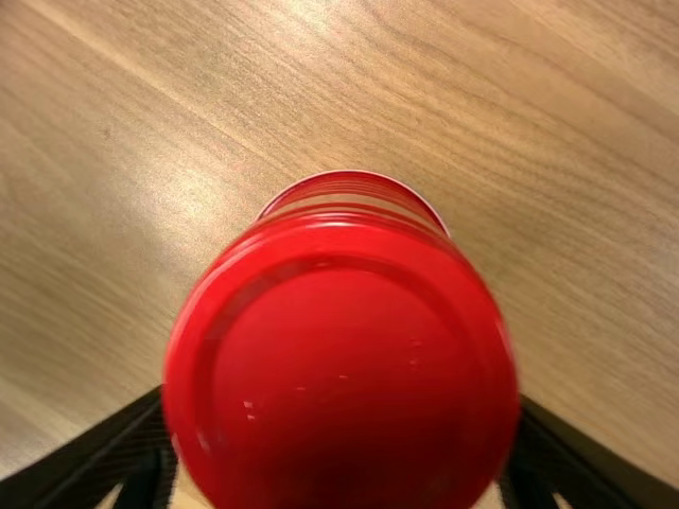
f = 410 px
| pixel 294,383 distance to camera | 7 cm |
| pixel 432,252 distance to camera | 7 cm |
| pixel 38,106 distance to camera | 18 cm |
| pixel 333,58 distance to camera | 17 cm |
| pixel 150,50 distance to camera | 17 cm |
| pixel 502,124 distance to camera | 17 cm |
